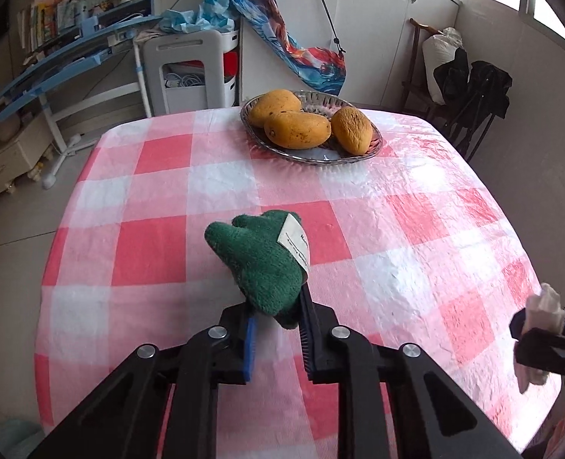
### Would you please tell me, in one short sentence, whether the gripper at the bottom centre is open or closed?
The gripper is open, with a gap between its fingers.

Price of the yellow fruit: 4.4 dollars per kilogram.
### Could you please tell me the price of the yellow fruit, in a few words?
4.4 dollars per kilogram

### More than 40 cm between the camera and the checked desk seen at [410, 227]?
no

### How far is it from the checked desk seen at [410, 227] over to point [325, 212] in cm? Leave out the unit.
7.7

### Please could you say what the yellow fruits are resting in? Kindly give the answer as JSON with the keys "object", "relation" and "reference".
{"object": "yellow fruits", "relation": "in", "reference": "round shallow dish"}

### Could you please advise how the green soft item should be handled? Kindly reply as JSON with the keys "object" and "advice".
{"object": "green soft item", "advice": "Grip it gently around its body and avoid pulling on the white label."}

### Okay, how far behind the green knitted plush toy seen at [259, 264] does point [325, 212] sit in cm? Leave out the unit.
8.3

